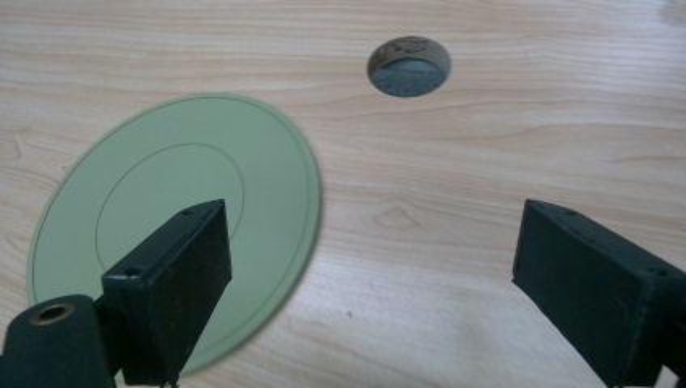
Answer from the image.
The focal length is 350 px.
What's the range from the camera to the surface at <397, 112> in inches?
7.8
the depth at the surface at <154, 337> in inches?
2.4
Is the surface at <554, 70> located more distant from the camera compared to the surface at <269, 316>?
Yes
